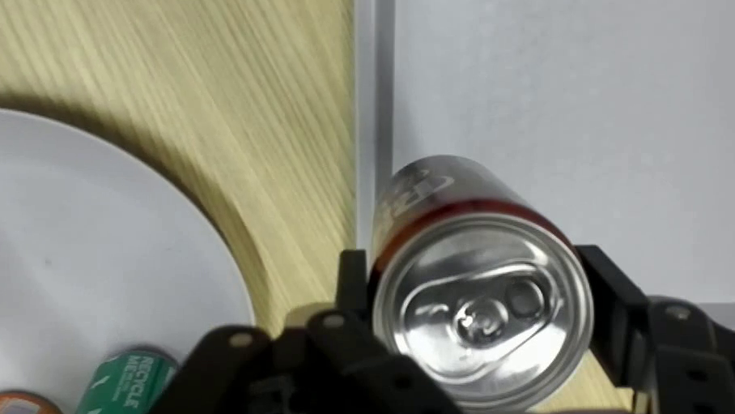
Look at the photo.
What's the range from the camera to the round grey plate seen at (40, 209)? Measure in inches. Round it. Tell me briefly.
The round grey plate seen at (40, 209) sits 13 inches from the camera.
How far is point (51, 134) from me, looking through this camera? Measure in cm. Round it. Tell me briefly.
The range from the camera to point (51, 134) is 30 centimetres.
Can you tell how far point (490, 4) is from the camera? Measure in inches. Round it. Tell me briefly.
The range from the camera to point (490, 4) is 11 inches.
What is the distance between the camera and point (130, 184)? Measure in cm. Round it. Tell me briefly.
Point (130, 184) sits 31 centimetres from the camera.
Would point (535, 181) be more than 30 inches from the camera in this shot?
No
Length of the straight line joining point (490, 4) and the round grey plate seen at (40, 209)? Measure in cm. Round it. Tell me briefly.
distance from point (490, 4) to the round grey plate seen at (40, 209) is roughly 26 centimetres
